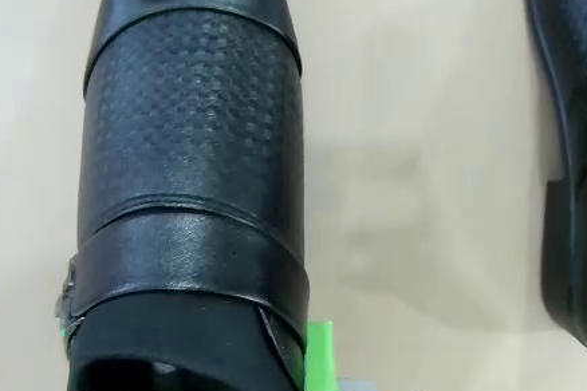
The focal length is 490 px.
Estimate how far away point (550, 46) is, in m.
0.192
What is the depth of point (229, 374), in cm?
10.4
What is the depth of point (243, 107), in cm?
13.3
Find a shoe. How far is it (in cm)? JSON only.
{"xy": [185, 300], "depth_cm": 11.1}
